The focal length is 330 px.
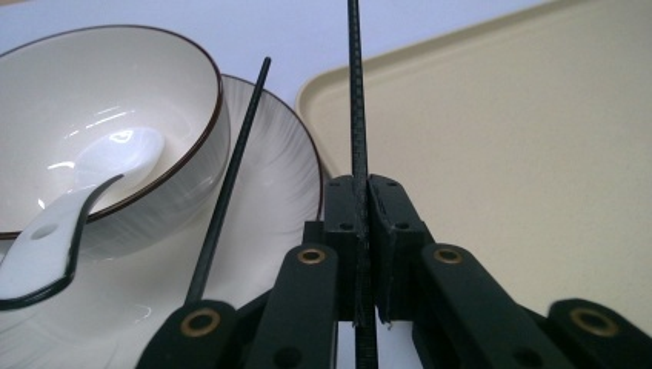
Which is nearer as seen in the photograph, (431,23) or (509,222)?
(509,222)

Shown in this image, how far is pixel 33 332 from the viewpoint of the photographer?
14.5 cm

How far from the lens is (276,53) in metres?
0.265

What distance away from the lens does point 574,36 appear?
0.889 feet

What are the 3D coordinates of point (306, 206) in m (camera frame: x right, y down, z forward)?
(-0.010, 0.011, 0.165)

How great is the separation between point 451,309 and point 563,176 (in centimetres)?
18.6

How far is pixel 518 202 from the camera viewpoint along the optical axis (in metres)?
0.188

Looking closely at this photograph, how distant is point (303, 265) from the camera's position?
0.225ft

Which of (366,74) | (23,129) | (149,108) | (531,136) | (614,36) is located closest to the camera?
(23,129)

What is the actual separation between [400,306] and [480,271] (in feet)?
0.072

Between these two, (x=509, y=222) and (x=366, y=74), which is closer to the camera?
(x=509, y=222)

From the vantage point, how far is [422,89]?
23.8 cm

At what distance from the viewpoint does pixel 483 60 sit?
25.5 cm

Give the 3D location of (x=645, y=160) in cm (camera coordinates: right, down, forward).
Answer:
(19.4, -1.5, 20.2)

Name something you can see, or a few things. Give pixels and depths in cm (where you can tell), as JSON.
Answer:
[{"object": "white plate", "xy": [277, 177], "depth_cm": 18.9}, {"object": "white spoon", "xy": [53, 231], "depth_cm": 8.9}, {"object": "dark-rimmed white bowl", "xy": [93, 116], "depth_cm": 17.0}, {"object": "thin black chopstick", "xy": [354, 93]}]

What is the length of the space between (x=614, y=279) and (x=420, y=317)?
5.96 inches

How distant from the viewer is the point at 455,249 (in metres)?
0.074

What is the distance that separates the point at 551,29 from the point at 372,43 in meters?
0.150
